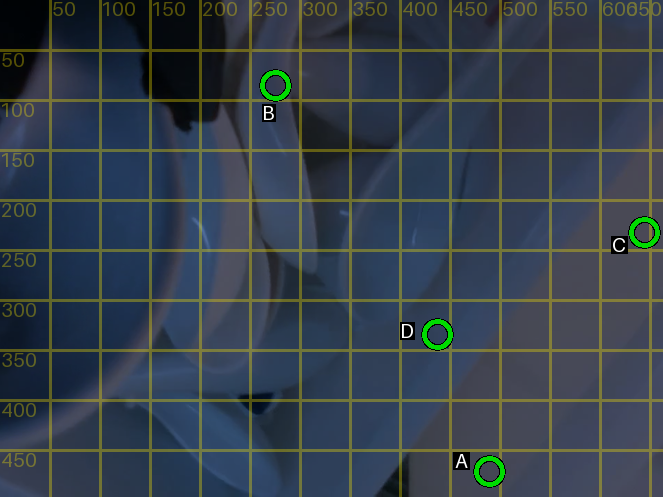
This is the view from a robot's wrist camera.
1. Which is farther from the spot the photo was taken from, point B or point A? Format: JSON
{"value": "point A"}
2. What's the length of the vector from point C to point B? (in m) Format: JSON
{"value_m": 0.211}
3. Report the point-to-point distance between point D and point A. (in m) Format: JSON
{"value_m": 0.180}
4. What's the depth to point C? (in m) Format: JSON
{"value_m": 0.312}
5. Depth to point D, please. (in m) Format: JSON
{"value_m": 0.228}
